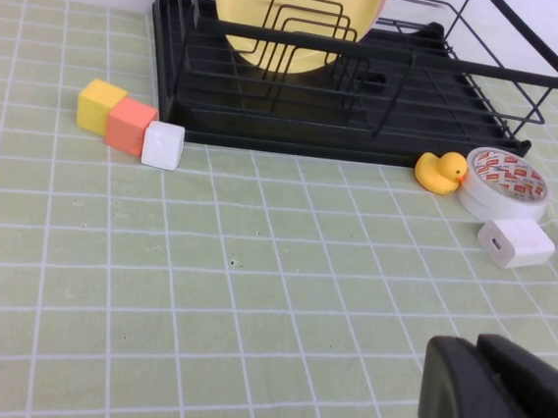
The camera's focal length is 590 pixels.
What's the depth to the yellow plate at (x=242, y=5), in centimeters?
67.8 cm
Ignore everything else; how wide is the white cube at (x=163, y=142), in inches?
1.3 in
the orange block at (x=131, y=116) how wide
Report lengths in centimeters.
3.6 cm
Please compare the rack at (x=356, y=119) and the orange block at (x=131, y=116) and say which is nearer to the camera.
the orange block
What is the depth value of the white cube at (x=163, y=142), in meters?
0.536 m
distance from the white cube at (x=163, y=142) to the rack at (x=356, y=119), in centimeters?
23.4 cm
